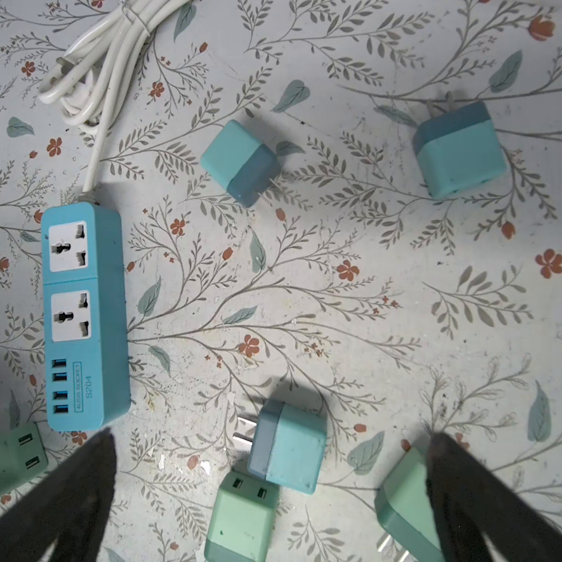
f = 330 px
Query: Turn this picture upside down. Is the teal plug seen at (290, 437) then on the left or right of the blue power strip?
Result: Left.
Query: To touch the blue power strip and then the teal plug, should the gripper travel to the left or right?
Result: Right.
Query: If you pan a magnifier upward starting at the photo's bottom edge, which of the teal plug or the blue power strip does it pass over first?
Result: The teal plug.
